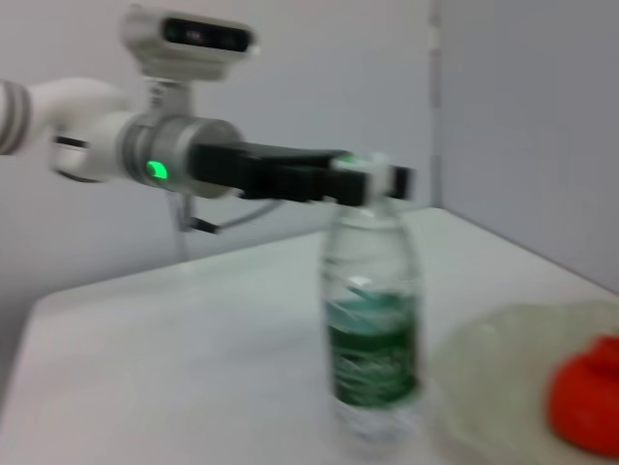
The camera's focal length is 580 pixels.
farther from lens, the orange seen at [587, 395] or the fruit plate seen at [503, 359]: the fruit plate
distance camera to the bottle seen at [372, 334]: 0.401 metres
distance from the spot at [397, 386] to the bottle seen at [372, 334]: 0.047 metres
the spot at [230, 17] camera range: 0.751 metres
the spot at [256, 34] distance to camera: 0.766 metres
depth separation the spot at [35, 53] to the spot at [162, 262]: 0.142 metres
